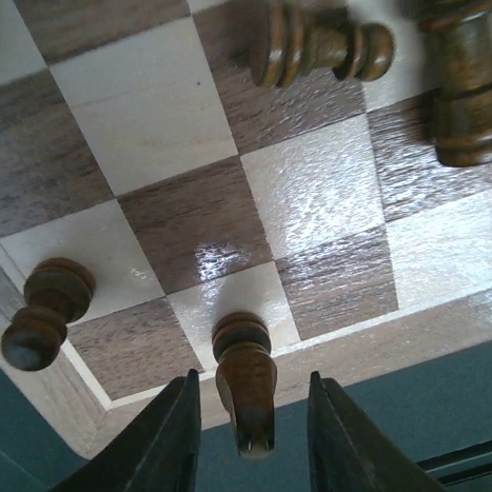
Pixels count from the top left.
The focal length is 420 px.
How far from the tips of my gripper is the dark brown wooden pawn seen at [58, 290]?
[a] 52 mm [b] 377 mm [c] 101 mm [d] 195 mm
[a]
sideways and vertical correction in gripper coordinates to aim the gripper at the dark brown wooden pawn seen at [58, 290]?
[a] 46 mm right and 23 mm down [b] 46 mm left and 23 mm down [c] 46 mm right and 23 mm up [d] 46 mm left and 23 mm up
[d]
